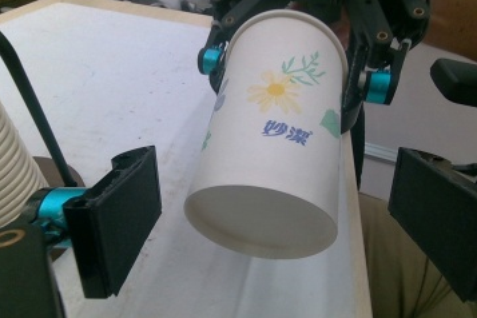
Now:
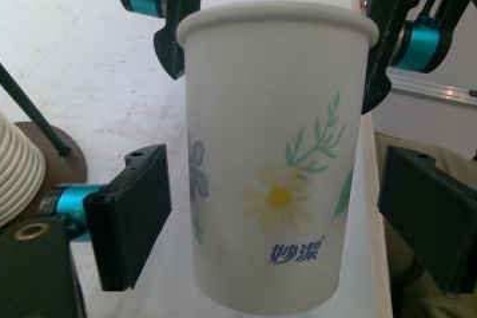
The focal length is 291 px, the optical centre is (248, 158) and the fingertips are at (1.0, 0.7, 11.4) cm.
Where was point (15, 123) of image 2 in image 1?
[33, 157]
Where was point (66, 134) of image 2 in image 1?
[74, 170]
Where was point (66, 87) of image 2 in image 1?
[77, 129]
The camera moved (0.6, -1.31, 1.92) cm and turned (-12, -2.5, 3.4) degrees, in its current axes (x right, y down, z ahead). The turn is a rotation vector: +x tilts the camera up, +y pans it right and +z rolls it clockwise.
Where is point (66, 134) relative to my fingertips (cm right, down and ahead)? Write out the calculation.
Match in image 1: (74, 170)
Lens distortion: small
Without the rotation = (74, 170) rotated by (12, 2.5, -3.4) degrees = (88, 119)
Disparity in x = 88 - 66 = 22 px
Pixels from centre = 88 - 248 = -160 px
Depth = (focal length * move right - pixels from centre * move ahead) / disparity = (291 * 0.6 - (-160) * 1.92) / 22 = (174.6 - (-307.2)) / 22 = 481.8 / 22 = 21.9 cm
Right of the camera ~ -13.9 cm
Down from the camera ~ -1.9 cm
From the fingertips = (right, down, depth) - fingertips = (-13.9, -1.9, 21.9) - (1.0, 0.7, 11.4) = (-14.9, -2.6, 10.5) cm
Between the fingers? no
